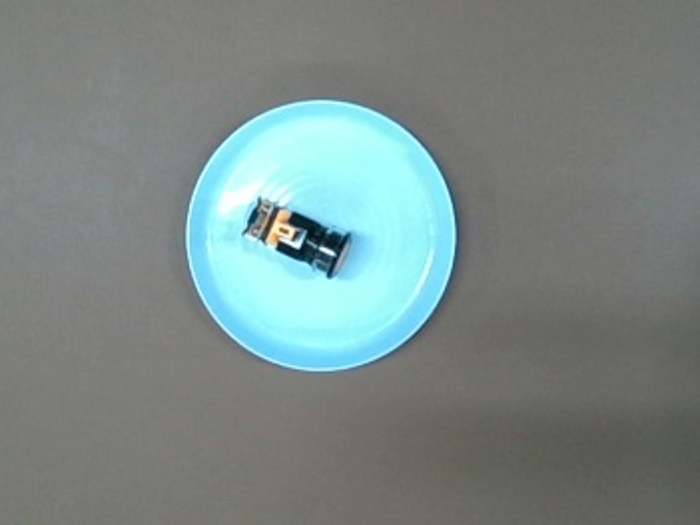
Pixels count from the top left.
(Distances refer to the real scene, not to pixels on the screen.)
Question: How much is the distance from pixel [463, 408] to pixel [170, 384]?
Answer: approx. 212mm

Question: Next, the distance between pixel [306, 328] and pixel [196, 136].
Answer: approx. 157mm

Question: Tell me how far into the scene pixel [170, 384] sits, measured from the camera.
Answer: approx. 555mm

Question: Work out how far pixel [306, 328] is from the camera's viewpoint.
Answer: approx. 548mm

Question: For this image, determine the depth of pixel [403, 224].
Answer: approx. 544mm

